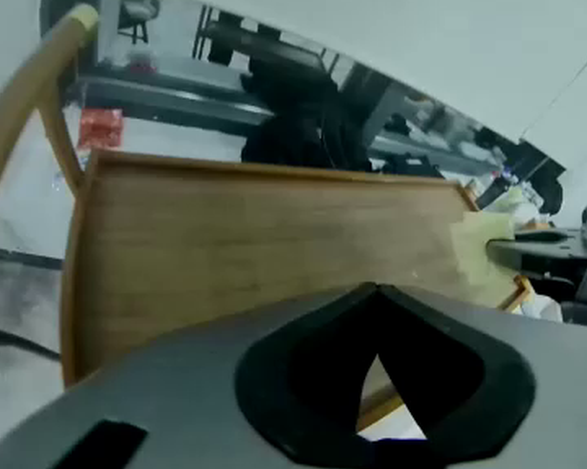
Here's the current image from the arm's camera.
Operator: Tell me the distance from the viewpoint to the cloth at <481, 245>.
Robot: The range from the camera to the cloth at <481, 245> is 241 millimeters.
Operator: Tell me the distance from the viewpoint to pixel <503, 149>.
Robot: The range from the camera to pixel <503, 149> is 1571 millimeters.
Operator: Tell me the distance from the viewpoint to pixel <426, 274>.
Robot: The range from the camera to pixel <426, 274> is 328 millimeters.
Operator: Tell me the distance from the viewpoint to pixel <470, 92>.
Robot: The range from the camera to pixel <470, 92> is 543 millimeters.
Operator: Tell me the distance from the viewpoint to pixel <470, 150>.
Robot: The range from the camera to pixel <470, 150> is 1347 millimeters.
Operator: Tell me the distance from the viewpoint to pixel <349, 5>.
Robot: The range from the camera to pixel <349, 5> is 342 millimeters.
